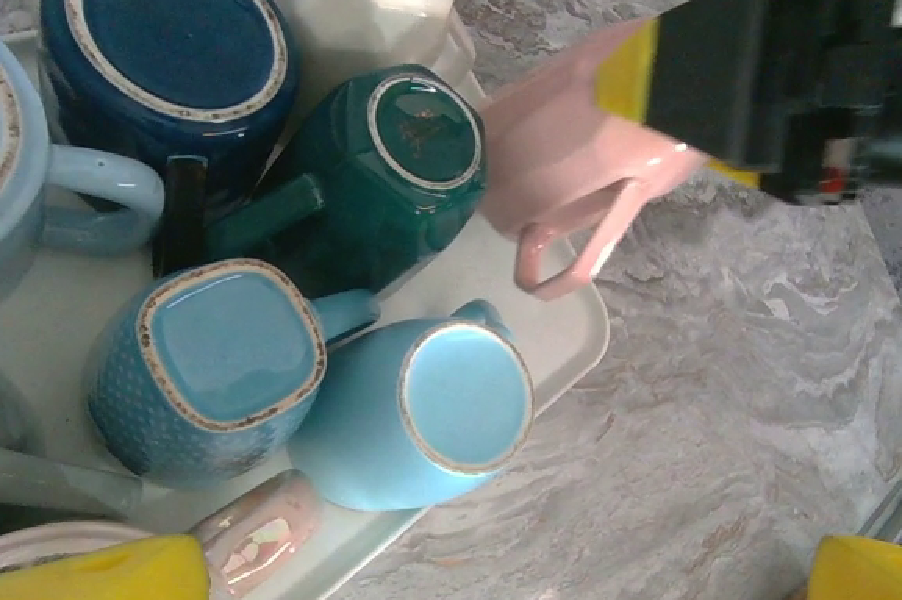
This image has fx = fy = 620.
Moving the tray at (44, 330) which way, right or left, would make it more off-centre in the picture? left
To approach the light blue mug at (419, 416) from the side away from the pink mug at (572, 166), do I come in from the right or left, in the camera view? left
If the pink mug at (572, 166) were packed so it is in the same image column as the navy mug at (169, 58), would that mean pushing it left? yes
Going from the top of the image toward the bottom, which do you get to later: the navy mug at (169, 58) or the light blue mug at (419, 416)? the light blue mug
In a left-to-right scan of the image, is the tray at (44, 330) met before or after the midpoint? before
